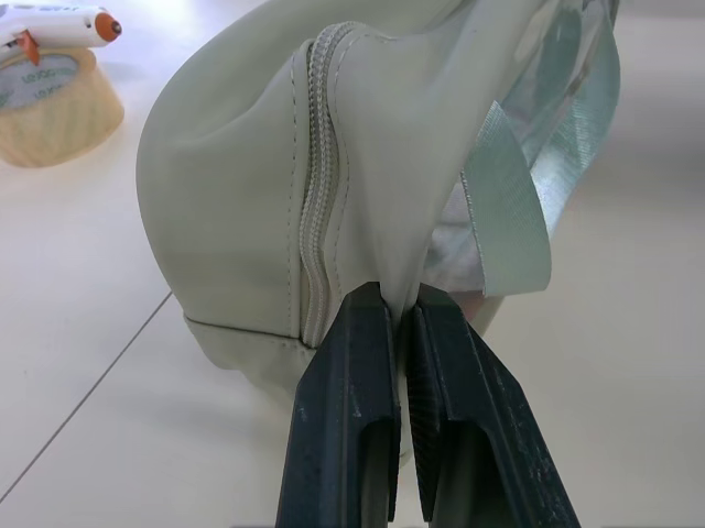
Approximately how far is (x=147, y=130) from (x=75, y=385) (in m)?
0.157

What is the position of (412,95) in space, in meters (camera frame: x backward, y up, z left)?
(-0.090, 0.036, -0.013)

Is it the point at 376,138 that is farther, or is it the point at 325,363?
the point at 376,138

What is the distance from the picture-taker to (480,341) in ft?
0.232

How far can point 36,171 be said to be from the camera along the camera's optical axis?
1.115 ft

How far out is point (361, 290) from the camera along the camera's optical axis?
0.090 metres

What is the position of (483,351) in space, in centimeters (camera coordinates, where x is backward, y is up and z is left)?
(-6.9, -1.4, -2.1)

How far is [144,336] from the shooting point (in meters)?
0.233

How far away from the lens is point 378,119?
90 millimetres

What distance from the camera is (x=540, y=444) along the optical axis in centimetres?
5.9

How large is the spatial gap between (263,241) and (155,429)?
13.5 cm

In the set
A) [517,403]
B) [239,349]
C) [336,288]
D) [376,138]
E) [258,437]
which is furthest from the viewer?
[258,437]

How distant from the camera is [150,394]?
0.694 feet

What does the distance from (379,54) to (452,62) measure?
16 mm

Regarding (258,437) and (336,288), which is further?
(258,437)

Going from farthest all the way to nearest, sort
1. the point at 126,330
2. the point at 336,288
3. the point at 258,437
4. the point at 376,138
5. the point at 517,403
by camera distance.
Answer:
the point at 126,330, the point at 258,437, the point at 336,288, the point at 376,138, the point at 517,403

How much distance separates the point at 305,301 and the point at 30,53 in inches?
14.18

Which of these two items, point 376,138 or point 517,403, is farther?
point 376,138

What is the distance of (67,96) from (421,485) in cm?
37.9

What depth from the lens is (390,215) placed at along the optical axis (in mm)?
90

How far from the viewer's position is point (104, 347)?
9.09 inches

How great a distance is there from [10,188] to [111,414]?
232mm

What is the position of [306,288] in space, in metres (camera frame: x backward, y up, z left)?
(-0.119, -0.006, 0.012)
